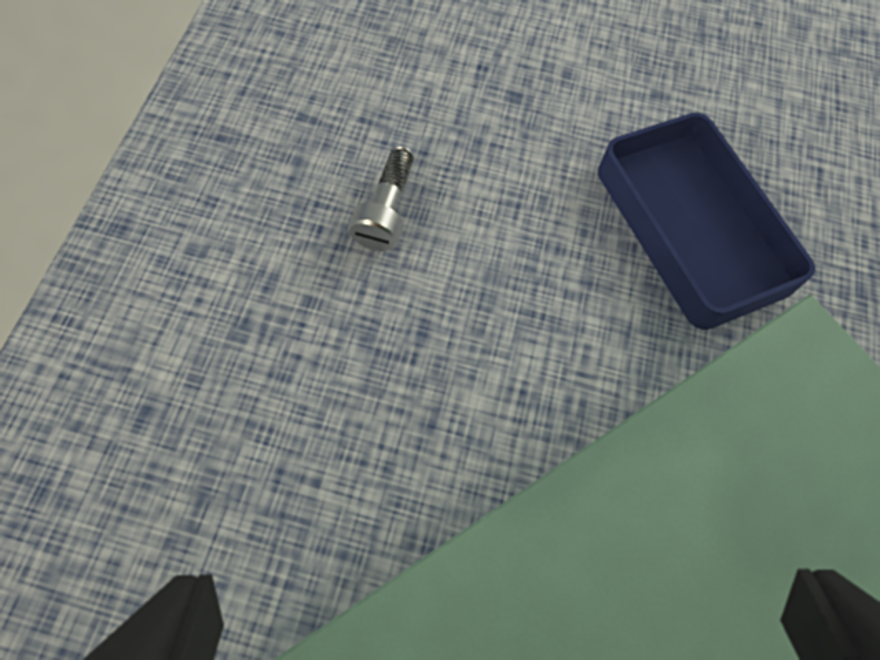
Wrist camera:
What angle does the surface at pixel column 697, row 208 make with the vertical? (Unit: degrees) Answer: 90
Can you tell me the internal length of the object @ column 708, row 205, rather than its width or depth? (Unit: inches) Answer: 3.1
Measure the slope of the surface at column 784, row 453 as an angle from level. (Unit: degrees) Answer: 0
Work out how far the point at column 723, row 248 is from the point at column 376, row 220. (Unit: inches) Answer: 5.3
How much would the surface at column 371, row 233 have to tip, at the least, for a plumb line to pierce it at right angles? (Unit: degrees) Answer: 88
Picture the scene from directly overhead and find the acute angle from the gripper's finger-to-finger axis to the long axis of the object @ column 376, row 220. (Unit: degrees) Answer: 74
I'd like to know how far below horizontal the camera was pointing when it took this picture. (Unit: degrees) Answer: 65
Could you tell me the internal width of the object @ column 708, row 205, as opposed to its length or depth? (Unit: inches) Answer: 1.7
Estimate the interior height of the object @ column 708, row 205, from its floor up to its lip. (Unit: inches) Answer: 0.5
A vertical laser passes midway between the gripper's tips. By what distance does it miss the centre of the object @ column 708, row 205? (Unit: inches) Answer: 6.9
